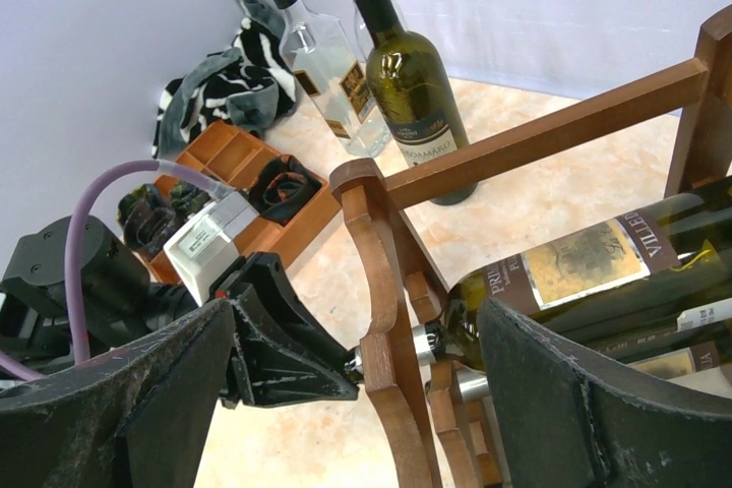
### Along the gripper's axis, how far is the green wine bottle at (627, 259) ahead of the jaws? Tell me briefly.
Estimated 6.7 centimetres.

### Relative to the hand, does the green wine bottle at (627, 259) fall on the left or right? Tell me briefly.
Right!

